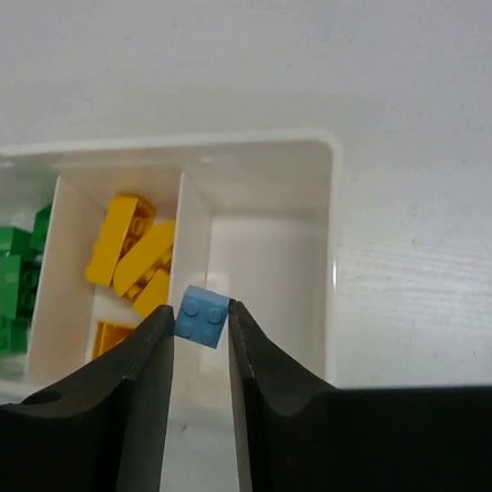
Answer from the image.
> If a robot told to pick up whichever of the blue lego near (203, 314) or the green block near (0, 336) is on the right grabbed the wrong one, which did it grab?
The green block
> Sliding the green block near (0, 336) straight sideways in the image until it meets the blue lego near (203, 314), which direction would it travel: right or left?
Right
